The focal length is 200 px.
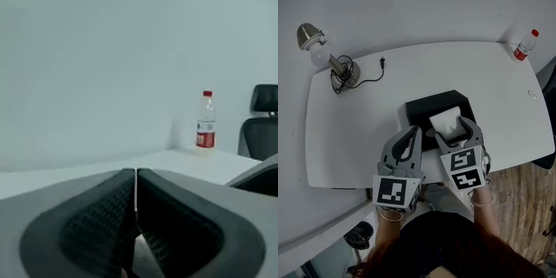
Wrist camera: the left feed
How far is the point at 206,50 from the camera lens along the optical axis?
78.5cm

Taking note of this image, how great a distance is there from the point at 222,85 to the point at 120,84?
1.812 feet

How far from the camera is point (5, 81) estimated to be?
42.0cm

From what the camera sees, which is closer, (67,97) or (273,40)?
(67,97)

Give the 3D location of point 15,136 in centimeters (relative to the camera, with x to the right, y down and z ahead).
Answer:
(-30.8, 0.8, 46.8)

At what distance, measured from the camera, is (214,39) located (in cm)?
80.6

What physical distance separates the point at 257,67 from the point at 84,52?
1.080 metres

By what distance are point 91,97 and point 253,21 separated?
3.696ft

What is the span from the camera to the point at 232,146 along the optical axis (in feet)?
3.392

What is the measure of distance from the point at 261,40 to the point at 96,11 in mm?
1139

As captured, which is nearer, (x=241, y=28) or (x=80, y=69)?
(x=80, y=69)

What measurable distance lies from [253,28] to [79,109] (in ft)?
3.751

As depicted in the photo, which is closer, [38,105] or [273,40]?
[38,105]

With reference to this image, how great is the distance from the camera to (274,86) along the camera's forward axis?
3.701 feet

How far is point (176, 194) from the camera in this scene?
0.293 feet

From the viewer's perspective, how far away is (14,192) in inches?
15.14

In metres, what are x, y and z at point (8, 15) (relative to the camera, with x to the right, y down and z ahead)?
(-0.329, -0.282, 0.373)

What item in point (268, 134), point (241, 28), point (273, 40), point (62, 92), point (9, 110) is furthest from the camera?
point (273, 40)

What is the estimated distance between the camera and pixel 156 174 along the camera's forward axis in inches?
4.35

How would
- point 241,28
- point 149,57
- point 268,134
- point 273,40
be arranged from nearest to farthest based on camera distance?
point 149,57 → point 241,28 → point 268,134 → point 273,40

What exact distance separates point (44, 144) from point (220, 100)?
0.761 metres

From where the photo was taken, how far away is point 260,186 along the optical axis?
7.26 inches

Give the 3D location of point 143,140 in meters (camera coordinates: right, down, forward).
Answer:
(0.013, 0.005, 0.691)
